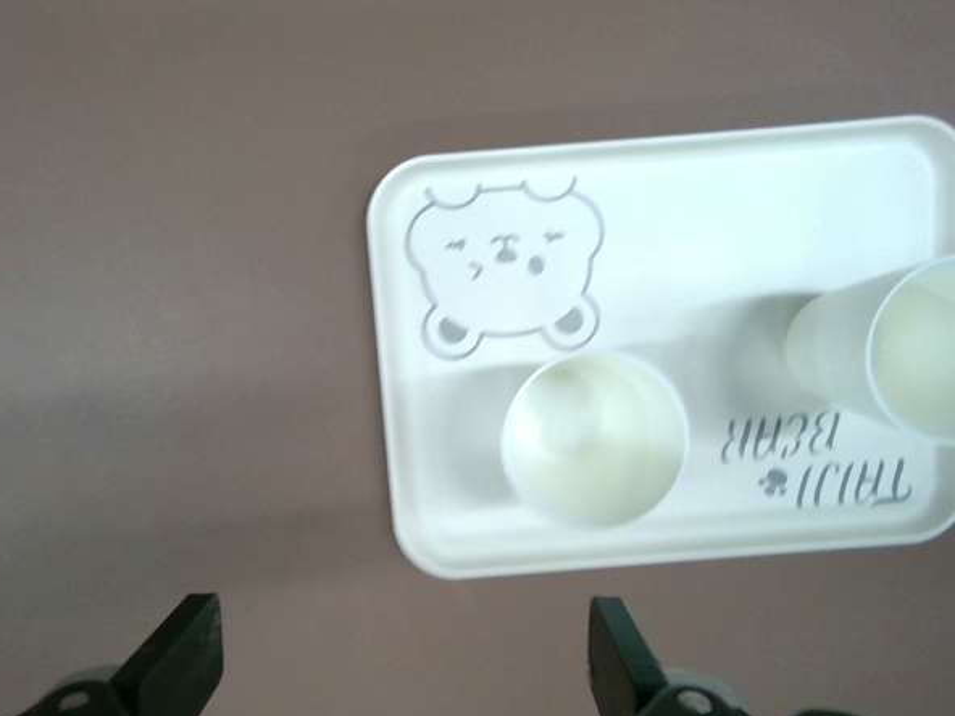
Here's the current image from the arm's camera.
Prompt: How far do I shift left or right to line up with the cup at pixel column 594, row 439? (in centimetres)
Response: Right: 9.2 cm

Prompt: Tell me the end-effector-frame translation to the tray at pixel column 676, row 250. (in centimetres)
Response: Right: 13.3 cm, up: 12.3 cm and forward: 17.6 cm

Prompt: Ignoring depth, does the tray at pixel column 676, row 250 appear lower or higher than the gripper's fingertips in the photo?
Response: Higher

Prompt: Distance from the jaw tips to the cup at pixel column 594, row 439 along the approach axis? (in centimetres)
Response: 17.8 cm

